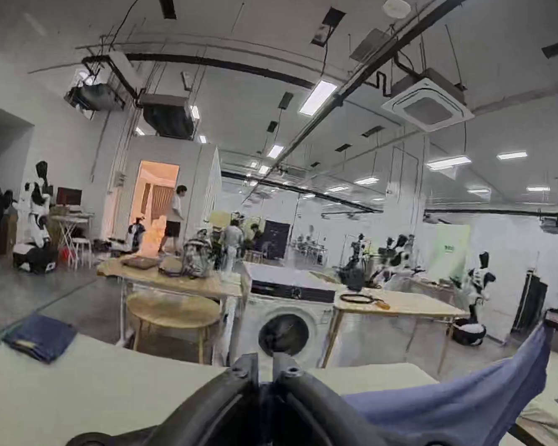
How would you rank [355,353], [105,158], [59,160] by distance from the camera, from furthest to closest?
[105,158], [59,160], [355,353]

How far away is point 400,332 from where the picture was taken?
329.5cm

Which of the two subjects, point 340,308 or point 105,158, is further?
point 105,158

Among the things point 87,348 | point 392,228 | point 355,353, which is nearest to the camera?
point 87,348

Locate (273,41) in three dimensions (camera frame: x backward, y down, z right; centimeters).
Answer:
(-433.1, -402.1, -4.9)

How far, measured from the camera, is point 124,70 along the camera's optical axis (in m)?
2.98

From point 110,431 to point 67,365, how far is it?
33.7 cm

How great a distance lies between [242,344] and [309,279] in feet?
2.29

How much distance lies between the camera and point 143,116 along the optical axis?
4550 millimetres

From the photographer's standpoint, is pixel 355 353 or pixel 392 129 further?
pixel 392 129

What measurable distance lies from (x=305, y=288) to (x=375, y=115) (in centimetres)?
704.8

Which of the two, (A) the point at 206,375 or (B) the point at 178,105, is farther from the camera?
(B) the point at 178,105

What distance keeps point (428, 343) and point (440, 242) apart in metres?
2.81

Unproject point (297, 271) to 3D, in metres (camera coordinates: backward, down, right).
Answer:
(-2.022, 0.418, 0.165)

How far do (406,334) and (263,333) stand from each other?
2.96 meters

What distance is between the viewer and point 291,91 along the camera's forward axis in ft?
20.91

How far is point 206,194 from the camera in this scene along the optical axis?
6192 mm

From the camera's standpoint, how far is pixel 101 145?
4.66 metres

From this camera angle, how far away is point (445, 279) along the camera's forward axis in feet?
14.00

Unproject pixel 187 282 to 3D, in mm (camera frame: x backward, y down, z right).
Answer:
(-1428, 376, -588)

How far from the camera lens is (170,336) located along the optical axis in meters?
1.90

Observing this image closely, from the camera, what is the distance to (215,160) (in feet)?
21.23

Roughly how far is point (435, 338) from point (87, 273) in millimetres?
5772
